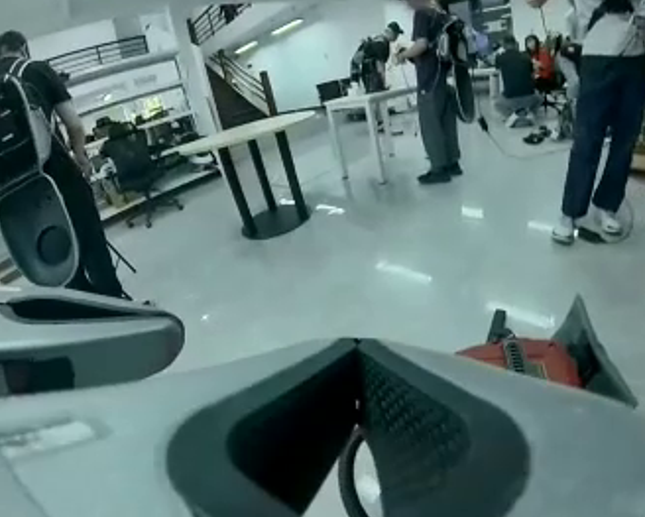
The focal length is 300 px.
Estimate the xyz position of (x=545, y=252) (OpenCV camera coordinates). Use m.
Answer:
(1.079, 0.014, 1.228)

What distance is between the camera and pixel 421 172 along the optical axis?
2.466m

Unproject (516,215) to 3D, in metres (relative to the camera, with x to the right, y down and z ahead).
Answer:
(1.151, -0.220, 1.541)

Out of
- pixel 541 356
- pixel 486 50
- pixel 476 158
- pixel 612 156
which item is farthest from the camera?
pixel 486 50

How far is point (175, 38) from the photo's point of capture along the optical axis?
3253 millimetres

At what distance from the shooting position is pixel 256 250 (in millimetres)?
2013

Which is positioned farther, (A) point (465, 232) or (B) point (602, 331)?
(A) point (465, 232)

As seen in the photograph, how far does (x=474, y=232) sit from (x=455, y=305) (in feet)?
1.885

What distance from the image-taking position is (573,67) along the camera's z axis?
219.3 cm

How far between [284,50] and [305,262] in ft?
17.010

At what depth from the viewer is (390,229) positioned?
1.806 meters

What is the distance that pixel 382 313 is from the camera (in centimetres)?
126.1

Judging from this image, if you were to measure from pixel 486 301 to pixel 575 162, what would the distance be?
0.828 m

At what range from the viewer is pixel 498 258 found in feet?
4.299

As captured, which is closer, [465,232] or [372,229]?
[465,232]

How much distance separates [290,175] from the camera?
6.715 feet

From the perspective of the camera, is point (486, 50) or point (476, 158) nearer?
point (476, 158)

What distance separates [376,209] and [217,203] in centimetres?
179.9

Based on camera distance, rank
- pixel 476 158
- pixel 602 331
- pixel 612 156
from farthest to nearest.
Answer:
pixel 476 158
pixel 612 156
pixel 602 331

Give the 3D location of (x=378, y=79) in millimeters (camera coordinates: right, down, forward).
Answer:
(467, -1546, 2240)

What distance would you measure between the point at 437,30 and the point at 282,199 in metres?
1.906

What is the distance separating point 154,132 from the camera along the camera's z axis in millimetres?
3474

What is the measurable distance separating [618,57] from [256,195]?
299.5 cm
